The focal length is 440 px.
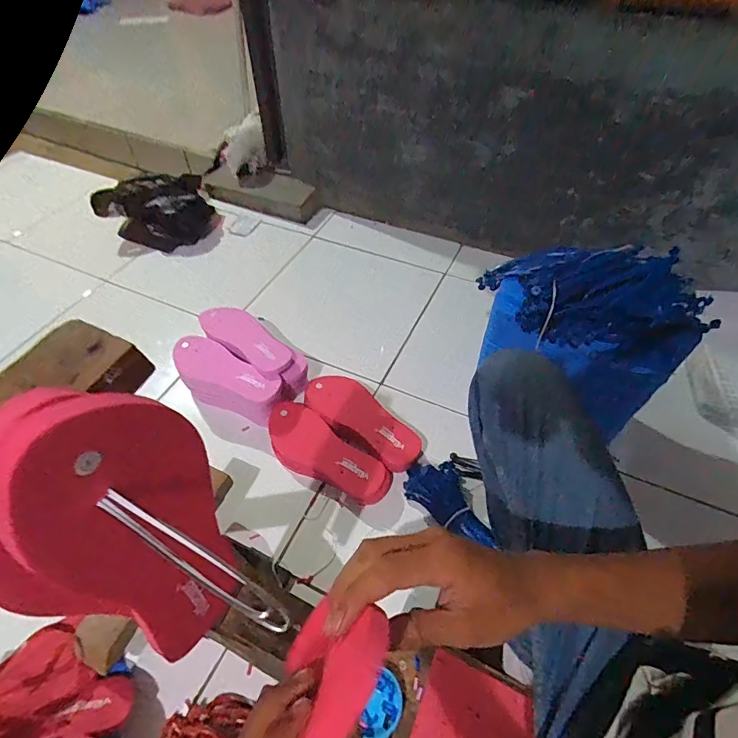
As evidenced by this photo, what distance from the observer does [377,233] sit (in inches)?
47.37

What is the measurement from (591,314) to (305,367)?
1.630 feet

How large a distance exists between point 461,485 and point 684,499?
369 mm

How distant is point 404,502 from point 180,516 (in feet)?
1.747

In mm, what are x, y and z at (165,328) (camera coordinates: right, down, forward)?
(-478, -95, 1034)

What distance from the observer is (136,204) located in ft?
3.767

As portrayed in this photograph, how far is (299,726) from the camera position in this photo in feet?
0.672

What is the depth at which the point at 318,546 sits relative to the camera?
0.707 meters

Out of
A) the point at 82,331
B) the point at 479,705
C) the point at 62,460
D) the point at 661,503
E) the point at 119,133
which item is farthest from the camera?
the point at 119,133

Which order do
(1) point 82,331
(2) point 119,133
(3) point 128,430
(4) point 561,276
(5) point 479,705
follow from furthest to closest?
(2) point 119,133 → (4) point 561,276 → (5) point 479,705 → (1) point 82,331 → (3) point 128,430

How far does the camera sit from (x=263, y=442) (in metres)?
0.847

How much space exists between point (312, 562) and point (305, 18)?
108.1cm

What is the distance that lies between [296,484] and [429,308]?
0.400m

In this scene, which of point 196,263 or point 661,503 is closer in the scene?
point 661,503

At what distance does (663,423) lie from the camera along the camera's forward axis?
0.805 m

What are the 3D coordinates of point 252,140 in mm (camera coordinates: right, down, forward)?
(-335, -658, 1265)

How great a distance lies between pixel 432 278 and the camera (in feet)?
3.674

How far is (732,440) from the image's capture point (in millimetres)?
782

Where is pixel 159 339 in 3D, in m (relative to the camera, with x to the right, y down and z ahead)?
(-0.489, -0.068, 1.023)

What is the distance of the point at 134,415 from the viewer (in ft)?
0.699

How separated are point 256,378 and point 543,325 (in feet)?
1.622

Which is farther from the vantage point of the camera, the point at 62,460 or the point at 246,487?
the point at 246,487

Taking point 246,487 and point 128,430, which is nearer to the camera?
point 128,430
